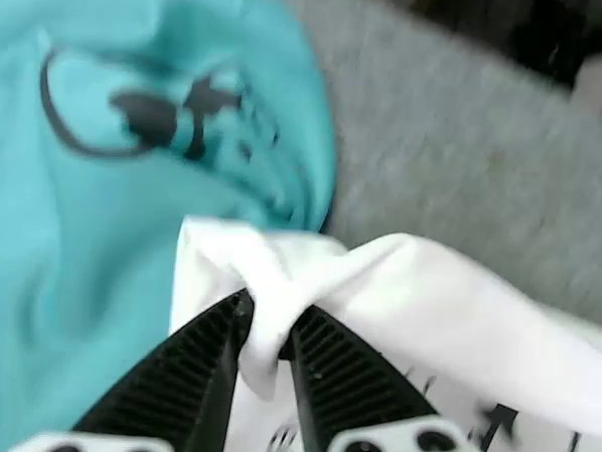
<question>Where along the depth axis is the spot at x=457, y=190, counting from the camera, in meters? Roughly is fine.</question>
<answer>about 0.25m</answer>
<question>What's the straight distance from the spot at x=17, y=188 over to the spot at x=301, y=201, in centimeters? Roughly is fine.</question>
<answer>about 13cm</answer>
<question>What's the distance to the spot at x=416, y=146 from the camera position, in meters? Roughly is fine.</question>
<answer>about 0.25m</answer>
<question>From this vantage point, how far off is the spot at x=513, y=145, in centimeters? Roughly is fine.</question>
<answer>about 26cm</answer>
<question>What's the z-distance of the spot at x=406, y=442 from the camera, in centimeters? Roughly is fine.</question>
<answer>about 7cm</answer>
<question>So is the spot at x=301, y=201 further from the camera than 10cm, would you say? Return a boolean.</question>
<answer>true</answer>
